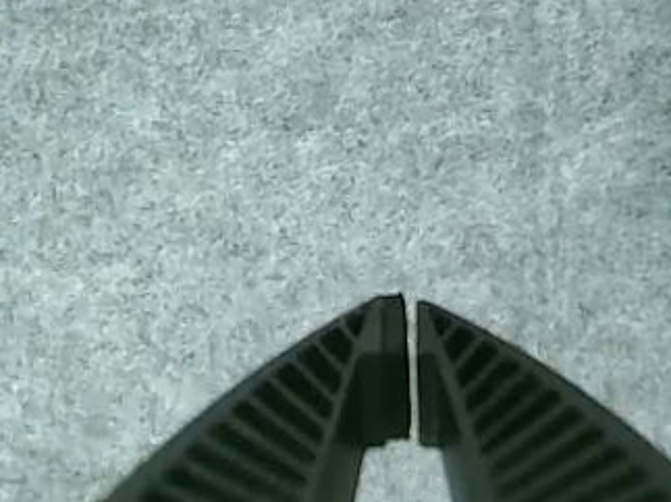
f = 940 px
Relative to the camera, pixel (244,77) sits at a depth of 8.8 inches.
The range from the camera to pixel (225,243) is 9.1 inches.
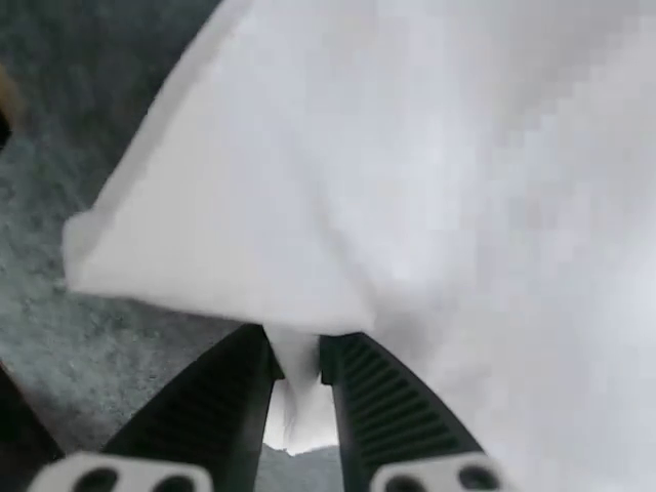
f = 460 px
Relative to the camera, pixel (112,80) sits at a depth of 4.6 inches.
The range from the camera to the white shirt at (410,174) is 4.9 inches.
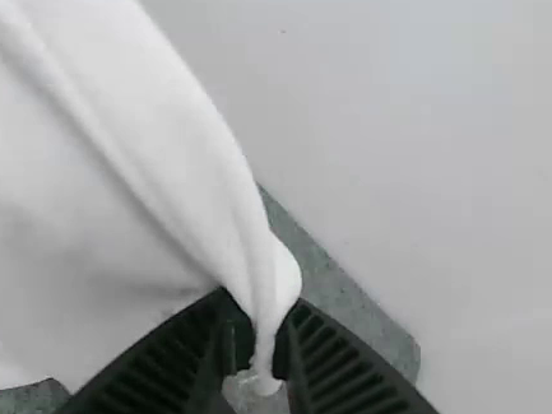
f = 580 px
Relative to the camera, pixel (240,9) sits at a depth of 19.7 inches.
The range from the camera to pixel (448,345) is 26.4 inches.
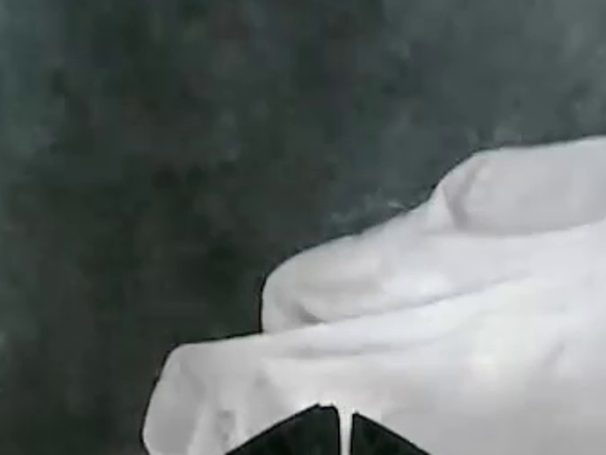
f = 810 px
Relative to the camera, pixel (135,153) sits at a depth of 7.7 inches.
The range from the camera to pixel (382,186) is 7.7 inches.
